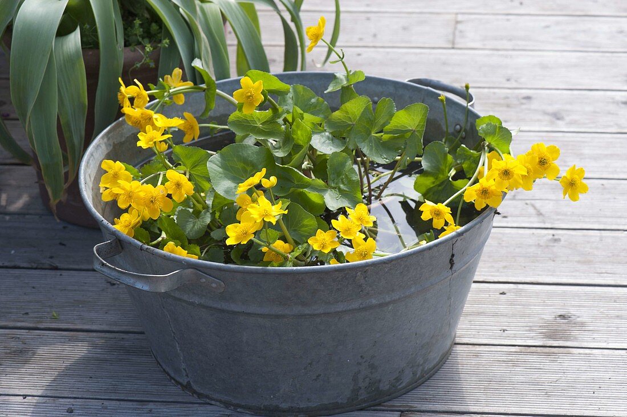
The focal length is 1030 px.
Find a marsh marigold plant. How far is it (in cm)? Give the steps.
Location: (310, 171)
Opposite edges: (104, 167), (581, 175)
Span in pixels = √((581 - 104)² + (175 - 167)²) = 477 px
Real span ≈ 63.5 cm
Depth = focal length · real span / span in pixels = 1030 · 63.5 / 477 = 137.1 cm
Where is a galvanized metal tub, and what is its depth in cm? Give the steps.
Location: (293, 305)
Opposite edges: (95, 267), (459, 311)
Span in pixels = √((459 - 95)² + (311 - 267)²) = 367 px
Real span ≈ 47.8 cm
Depth = focal length · real span / span in pixels = 1030 · 47.8 / 367 = 134.2 cm
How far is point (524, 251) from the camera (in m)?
1.750
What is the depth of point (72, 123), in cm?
153.7
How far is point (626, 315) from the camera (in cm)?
160.1
